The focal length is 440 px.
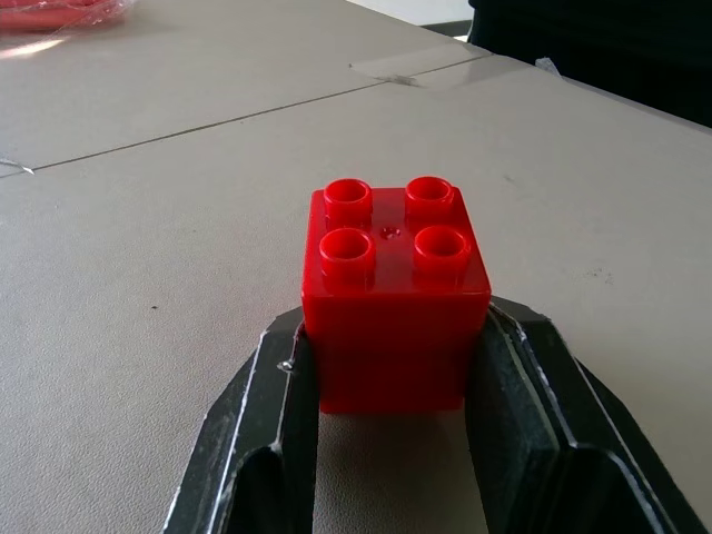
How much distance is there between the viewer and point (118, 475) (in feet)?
0.271

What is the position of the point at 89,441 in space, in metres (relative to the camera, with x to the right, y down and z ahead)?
(-0.052, 0.034, 0.088)

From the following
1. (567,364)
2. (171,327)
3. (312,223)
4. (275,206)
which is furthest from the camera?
(275,206)

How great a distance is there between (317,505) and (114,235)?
0.102 metres

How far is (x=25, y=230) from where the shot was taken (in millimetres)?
137

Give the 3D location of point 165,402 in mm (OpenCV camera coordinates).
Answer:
(-39, 29, 94)

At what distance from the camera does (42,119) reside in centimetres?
19.3

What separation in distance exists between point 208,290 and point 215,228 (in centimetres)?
2.8

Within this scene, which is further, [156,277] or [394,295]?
[156,277]

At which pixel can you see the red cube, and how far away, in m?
(392, 268), 0.073 m

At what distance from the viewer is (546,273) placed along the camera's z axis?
0.419 ft

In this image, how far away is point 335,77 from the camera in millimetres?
243

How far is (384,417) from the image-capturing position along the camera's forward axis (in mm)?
93

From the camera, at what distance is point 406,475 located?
85 mm

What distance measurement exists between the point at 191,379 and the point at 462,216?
0.224ft

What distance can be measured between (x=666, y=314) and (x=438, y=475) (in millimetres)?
80

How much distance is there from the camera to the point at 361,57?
0.272 m

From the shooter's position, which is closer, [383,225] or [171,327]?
[383,225]
